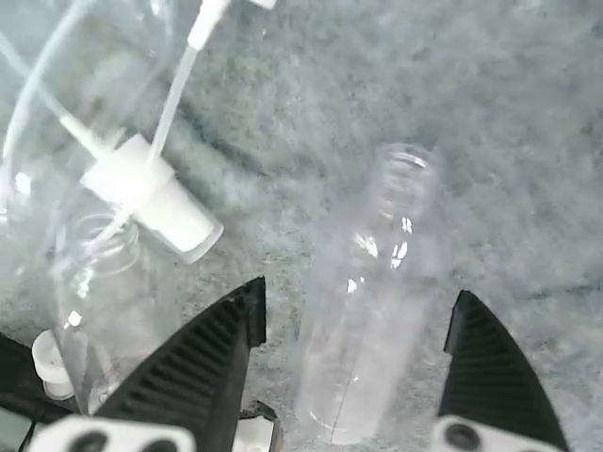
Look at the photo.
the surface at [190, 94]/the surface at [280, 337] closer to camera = The surface at [190, 94].
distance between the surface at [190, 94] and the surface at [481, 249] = 4.4 inches.
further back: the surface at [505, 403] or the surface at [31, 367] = The surface at [31, 367].
